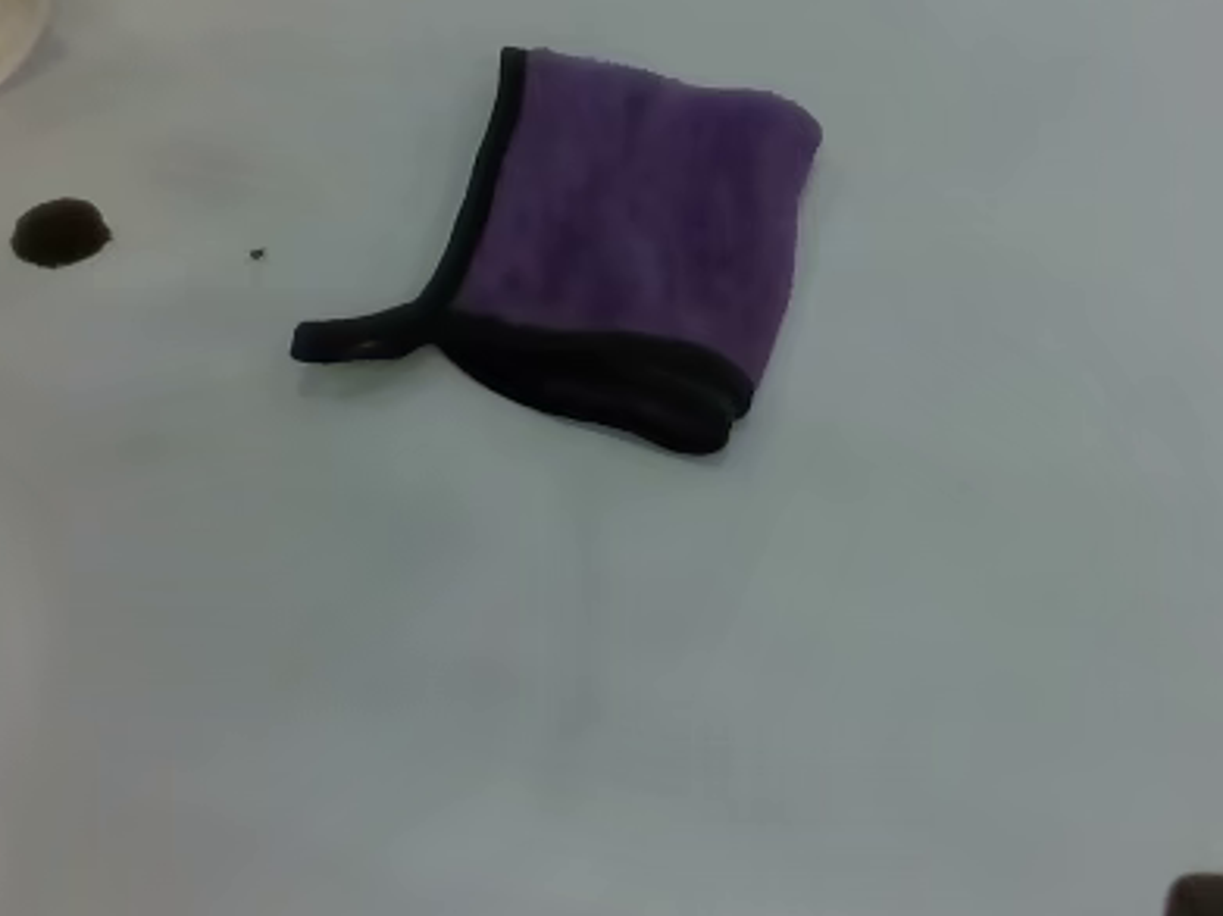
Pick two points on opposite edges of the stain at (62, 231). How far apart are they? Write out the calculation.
Actual span ≈ 2.6 cm
Opposite edges: (15, 248), (101, 219)
Span in the image = √((101 − 15)² + (248 − 219)²) = 91 px
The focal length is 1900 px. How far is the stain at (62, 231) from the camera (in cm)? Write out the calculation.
Distance from the camera = focal length × actual span / span in the image = 1900 × 2.6 / 91 = 54.3 cm
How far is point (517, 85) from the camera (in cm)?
60.4
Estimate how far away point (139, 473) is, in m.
0.53
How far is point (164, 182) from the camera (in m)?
0.59
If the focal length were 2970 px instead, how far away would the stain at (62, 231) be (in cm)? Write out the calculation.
Distance from the camera = focal length × actual span / span in the image = 2970 × 2.6 / 91 = 84.9 cm
